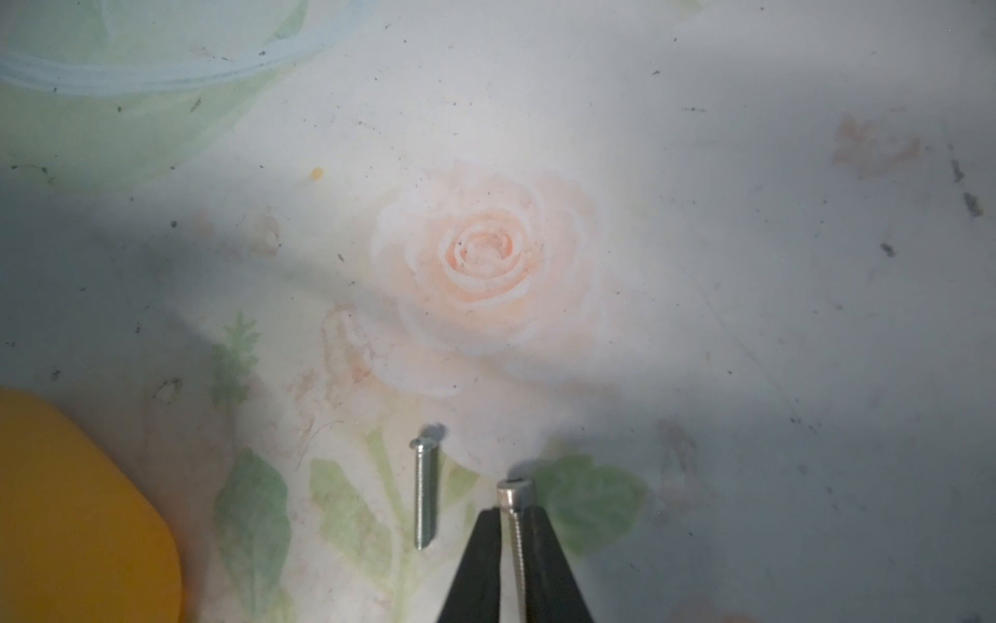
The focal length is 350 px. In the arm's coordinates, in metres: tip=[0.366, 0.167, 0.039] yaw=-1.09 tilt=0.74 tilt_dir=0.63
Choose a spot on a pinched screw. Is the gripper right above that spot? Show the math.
Pinched screw: pixel (516, 492)
Going straight down, the gripper lands at: (515, 504)
Error right in the image ≈ 0.001 m
Error up in the image ≈ 0.003 m
Image right, in the arm's axes = (cos(yaw), sin(yaw)) = (cos(-1.09), sin(-1.09)) = (0.462, -0.887)
Image up, in the arm's axes = (-sin(yaw), cos(yaw)) = (0.887, 0.462)
Move = error right * image right + error up * image up = 0.001 * (0.462, -0.887) + 0.003 * (0.887, 0.462) = (0.003, 0.000) m
Goal = tip + move = (0.366, 0.167) + (0.003, 0.000) = (0.369, 0.167) m
Length of the move = sqrt(0.003^2 + 0.000^2) = 0.003 m
Lined up (within 0.02 m)? 0.003 < 0.02, so yes
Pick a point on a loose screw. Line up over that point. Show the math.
Loose screw: pixel (424, 490)
Going straight down, the gripper lands at: (515, 504)
Error right in the image ≈ -0.033 m
Error up in the image ≈ 0.002 m
Image right, in the arm's axes = (cos(yaw), sin(yaw)) = (cos(-1.09), sin(-1.09)) = (0.462, -0.887)
Image up, in the arm's axes = (-sin(yaw), cos(yaw)) = (0.887, 0.462)
Move = error right * image right + error up * image up = -0.033 * (0.462, -0.887) + 0.002 * (0.887, 0.462) = (-0.013, 0.030) m
Goal = tip + move = (0.366, 0.167) + (-0.013, 0.030) = (0.353, 0.197) m
Length of the move = sqrt((-0.013)^2 + 0.030^2) = 0.033 m
Lined up before the move (within 0.02 m)? 0.033 >= 0.02, so no
